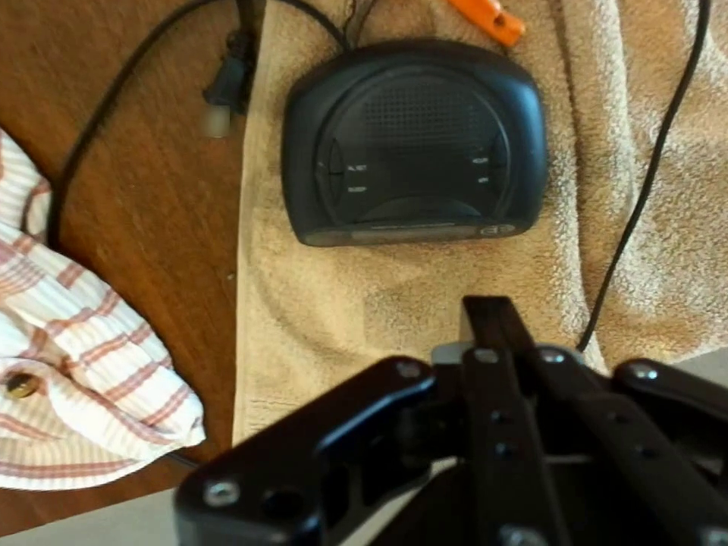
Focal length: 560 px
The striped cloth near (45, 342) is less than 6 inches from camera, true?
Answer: No
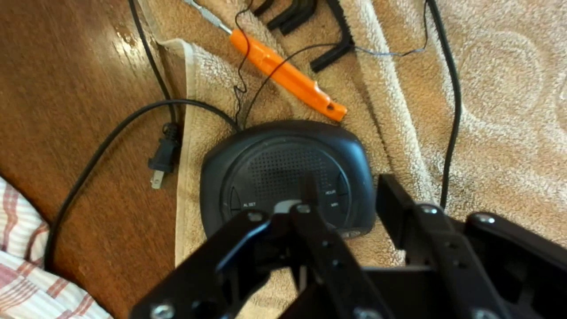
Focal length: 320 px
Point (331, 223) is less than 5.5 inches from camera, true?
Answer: No
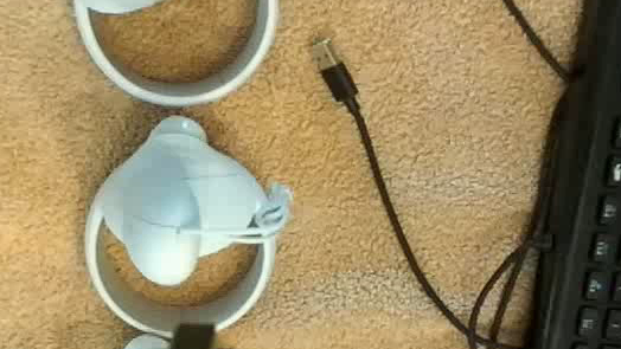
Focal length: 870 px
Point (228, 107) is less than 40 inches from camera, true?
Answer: Yes
